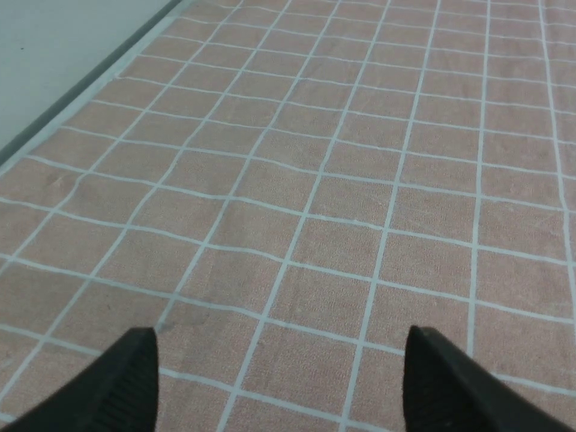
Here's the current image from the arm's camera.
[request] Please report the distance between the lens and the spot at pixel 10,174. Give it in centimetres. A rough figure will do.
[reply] 34 cm
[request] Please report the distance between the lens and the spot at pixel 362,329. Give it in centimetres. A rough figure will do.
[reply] 26 cm
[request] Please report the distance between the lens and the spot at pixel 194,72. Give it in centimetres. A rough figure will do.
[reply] 44 cm
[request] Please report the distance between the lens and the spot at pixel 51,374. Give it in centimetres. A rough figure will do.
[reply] 24 cm
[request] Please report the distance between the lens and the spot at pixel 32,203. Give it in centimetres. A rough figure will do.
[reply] 32 cm
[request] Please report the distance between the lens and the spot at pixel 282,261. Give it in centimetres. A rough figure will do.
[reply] 29 cm
